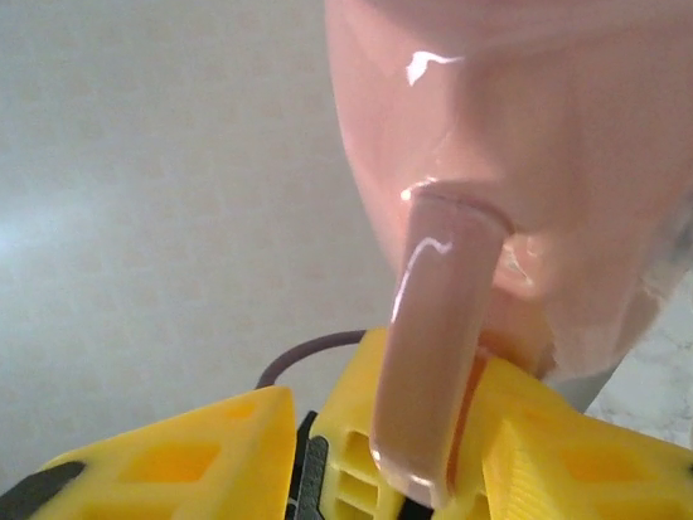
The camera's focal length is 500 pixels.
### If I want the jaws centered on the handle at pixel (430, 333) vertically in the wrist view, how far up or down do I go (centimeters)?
Up 2.5cm

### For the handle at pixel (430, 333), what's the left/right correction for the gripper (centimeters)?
Right 0.6cm

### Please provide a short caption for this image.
A yellow gripper reaches around the handle of a shiny pink mug.

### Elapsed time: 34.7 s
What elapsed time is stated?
34.7 s

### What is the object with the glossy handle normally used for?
Holding beverages for drinking

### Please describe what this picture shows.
A close-up view shows a glossy pink mug with its handle positioned between the yellow jaws of a gripper, against a pale patterned background.

